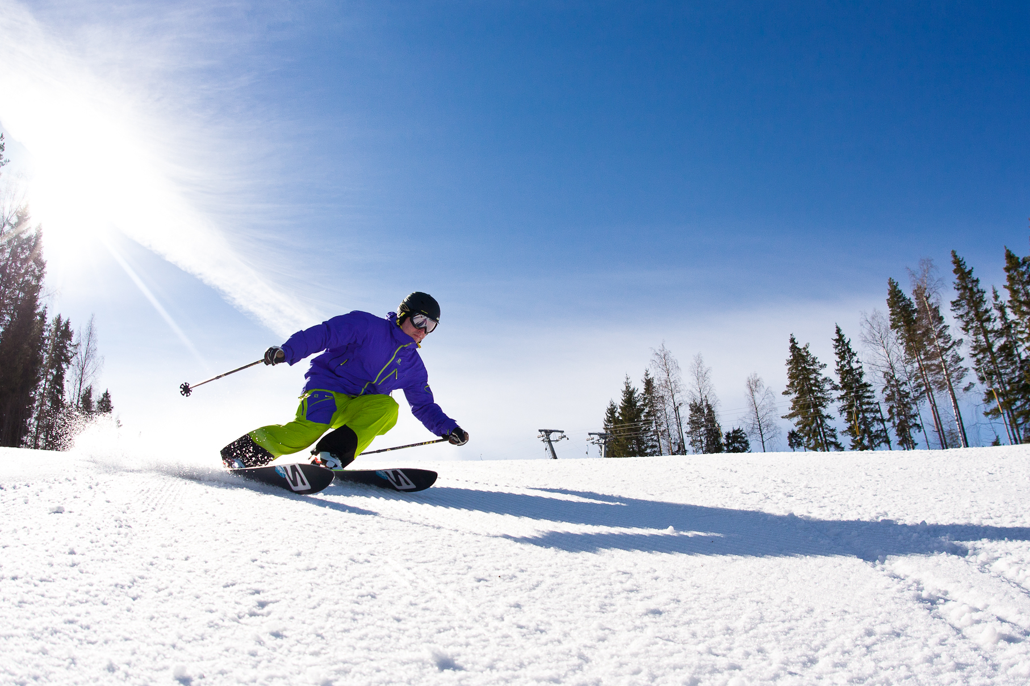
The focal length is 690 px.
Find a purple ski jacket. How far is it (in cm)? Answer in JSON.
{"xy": [368, 363], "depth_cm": 383.8}
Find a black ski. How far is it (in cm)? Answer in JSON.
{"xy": [389, 478], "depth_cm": 363.9}
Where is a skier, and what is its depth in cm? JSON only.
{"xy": [350, 387], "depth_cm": 382.7}
